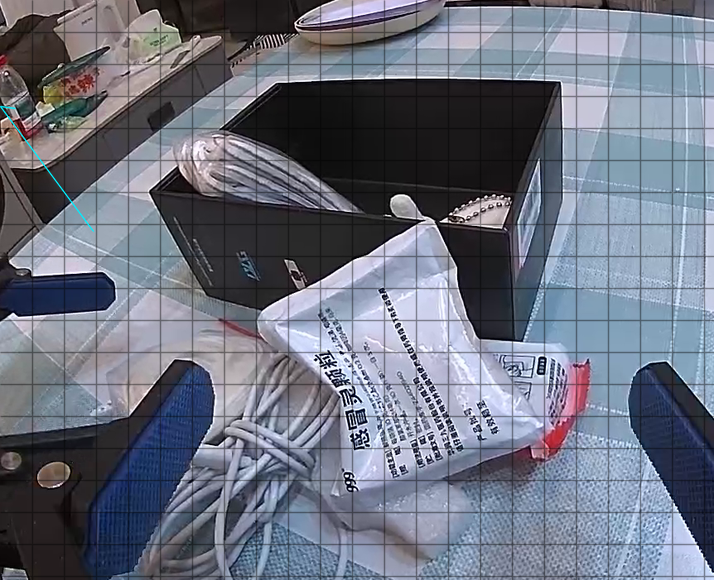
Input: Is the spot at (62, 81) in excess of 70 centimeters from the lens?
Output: yes
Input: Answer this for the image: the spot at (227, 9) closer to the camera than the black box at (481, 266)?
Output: no
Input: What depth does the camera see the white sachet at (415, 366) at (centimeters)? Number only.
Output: 15.3
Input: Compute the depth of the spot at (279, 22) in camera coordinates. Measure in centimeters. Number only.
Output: 221.7
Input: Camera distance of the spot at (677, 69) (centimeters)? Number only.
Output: 34.9
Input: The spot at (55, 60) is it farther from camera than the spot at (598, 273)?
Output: yes
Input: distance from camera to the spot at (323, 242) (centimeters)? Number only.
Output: 19.9
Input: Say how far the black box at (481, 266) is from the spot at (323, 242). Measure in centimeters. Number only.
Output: 6.4
